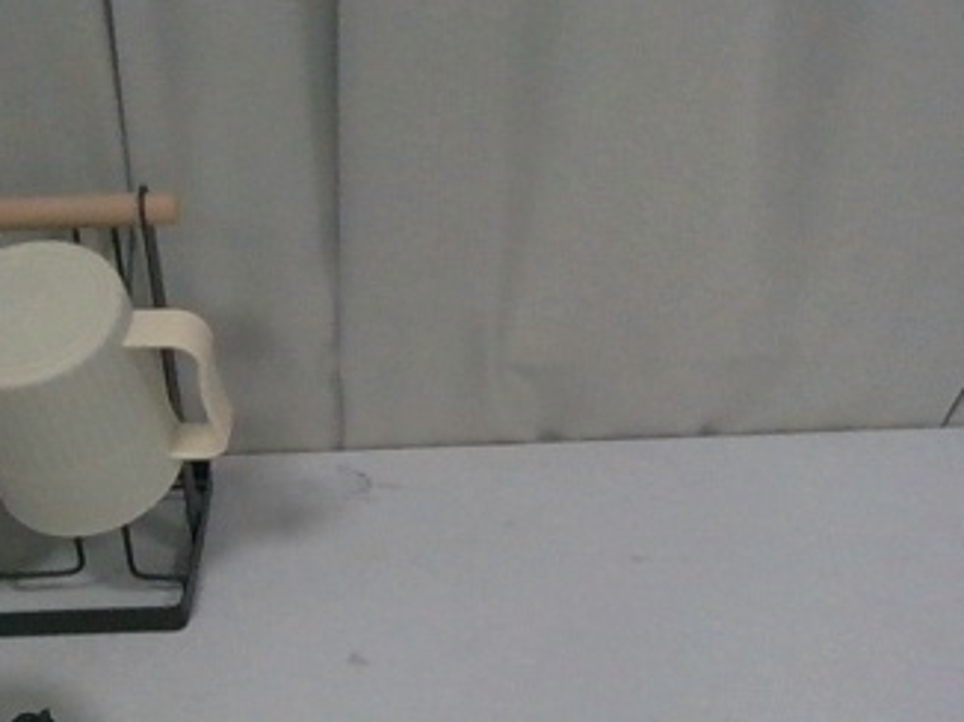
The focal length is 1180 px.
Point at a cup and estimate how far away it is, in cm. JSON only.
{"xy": [42, 350], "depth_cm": 42.0}
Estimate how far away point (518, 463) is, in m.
0.635
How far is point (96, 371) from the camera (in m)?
0.425
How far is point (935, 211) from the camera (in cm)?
56.6
